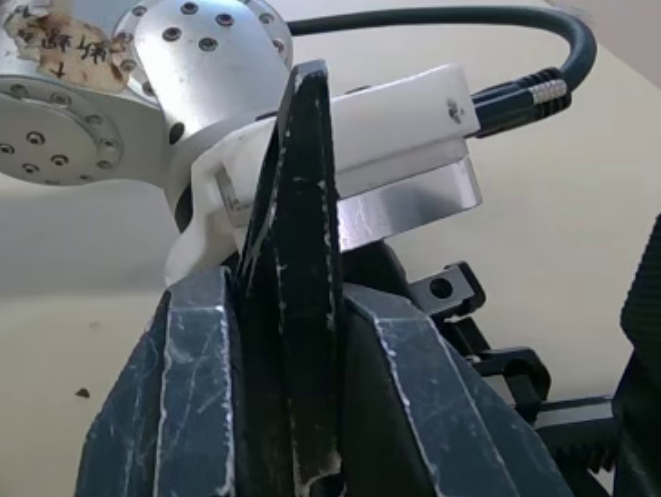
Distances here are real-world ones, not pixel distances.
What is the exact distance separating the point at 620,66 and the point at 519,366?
0.26 meters

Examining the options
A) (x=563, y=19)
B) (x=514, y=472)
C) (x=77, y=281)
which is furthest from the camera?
(x=77, y=281)

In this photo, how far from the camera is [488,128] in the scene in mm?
144

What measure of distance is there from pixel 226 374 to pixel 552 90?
4.09 inches

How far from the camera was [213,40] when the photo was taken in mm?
201

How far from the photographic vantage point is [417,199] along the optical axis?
130 mm

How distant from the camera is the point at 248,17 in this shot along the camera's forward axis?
0.681 ft

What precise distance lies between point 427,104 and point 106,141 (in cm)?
11.9

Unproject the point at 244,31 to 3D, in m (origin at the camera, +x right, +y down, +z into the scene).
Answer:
(-0.025, -0.064, 0.204)

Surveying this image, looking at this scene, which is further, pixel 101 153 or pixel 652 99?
pixel 652 99

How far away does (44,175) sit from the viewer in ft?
0.71

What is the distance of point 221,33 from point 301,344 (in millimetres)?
141

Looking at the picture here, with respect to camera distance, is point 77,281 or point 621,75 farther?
point 621,75

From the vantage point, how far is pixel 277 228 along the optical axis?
0.272ft

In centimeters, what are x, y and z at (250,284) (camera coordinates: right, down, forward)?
(-1.0, 0.4, 8.7)

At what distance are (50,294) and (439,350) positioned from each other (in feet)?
0.65

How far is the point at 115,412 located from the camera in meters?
0.07

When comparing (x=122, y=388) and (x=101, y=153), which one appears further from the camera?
(x=101, y=153)

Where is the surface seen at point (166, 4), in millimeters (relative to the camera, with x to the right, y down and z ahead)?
(-49, -74, 206)

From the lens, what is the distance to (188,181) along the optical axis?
0.20 m

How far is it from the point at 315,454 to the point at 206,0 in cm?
15.7

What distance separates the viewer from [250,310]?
0.288 feet

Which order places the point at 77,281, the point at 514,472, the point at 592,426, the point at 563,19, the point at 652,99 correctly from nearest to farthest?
the point at 514,472
the point at 592,426
the point at 563,19
the point at 77,281
the point at 652,99
